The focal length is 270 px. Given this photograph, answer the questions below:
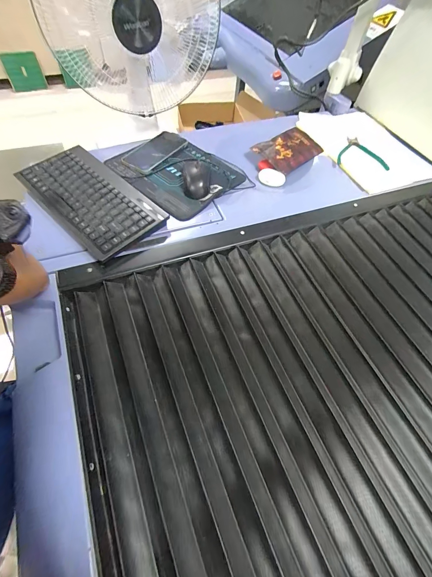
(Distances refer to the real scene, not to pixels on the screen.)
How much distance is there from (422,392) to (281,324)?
8.74 inches

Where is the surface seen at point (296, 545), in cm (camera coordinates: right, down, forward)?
(8.6, 27.6, 29.3)

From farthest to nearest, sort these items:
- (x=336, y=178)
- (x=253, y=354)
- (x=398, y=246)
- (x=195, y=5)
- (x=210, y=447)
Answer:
(x=195, y=5), (x=336, y=178), (x=398, y=246), (x=253, y=354), (x=210, y=447)

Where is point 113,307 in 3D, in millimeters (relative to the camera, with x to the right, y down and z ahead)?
(-158, 29, 423)

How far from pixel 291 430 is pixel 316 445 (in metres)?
0.035

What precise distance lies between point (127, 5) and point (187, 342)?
34.52 inches

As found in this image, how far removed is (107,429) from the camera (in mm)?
344

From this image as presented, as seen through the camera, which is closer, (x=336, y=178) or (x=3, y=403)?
(x=3, y=403)

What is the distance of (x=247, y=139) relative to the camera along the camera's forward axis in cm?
71.4

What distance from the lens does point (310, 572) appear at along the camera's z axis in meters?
0.283

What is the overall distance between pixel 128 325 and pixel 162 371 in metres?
0.088

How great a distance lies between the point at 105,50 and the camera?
0.817 meters

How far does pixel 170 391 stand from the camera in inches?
14.81

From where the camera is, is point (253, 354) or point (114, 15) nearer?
point (253, 354)

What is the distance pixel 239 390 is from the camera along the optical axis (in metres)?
0.384

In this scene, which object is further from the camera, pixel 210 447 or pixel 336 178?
pixel 336 178

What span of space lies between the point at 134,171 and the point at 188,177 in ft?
0.418

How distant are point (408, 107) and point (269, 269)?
0.752m

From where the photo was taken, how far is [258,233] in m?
0.532

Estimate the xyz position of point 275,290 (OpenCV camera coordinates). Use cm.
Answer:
(10.4, 0.4, 47.7)

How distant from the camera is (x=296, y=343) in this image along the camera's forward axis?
1.407ft

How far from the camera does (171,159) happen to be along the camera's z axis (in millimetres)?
627

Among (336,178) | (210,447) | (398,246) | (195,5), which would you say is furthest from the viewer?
(195,5)
